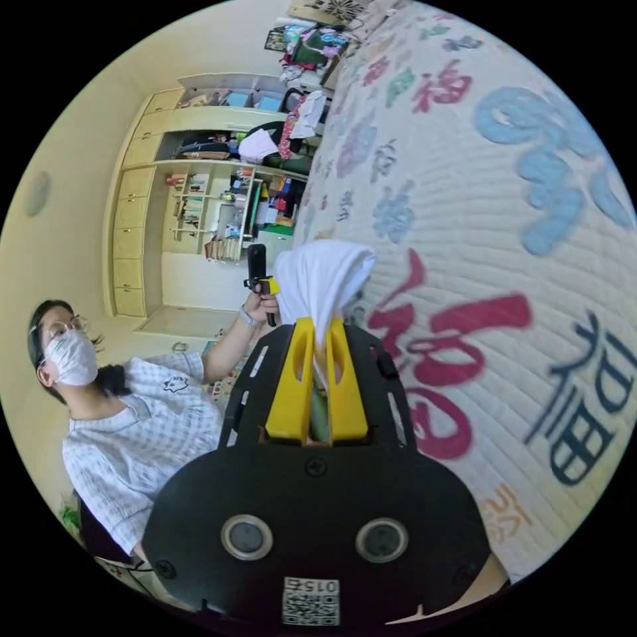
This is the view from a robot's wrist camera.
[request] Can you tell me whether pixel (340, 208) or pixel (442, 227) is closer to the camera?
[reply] pixel (442, 227)
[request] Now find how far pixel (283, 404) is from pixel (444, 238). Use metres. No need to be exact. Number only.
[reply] 0.18
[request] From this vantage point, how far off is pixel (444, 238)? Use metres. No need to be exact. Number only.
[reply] 0.14
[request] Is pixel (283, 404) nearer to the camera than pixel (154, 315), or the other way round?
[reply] pixel (283, 404)
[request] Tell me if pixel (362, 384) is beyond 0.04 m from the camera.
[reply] yes
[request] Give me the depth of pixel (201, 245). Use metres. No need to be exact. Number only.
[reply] 2.37
